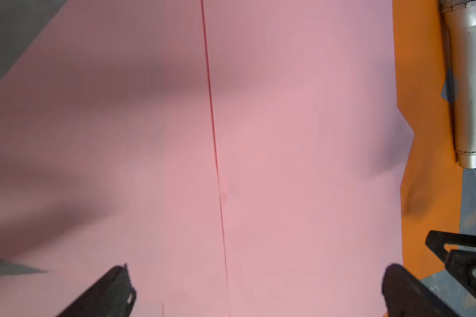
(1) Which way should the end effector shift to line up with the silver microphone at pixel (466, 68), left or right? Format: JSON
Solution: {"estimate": "right"}
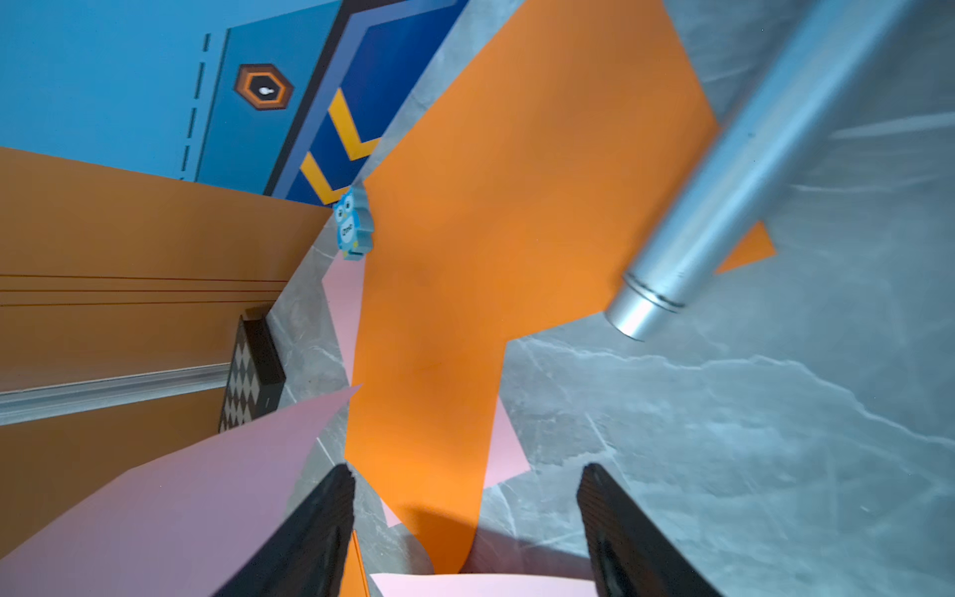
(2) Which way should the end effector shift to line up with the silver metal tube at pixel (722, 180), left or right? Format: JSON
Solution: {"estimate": "right"}
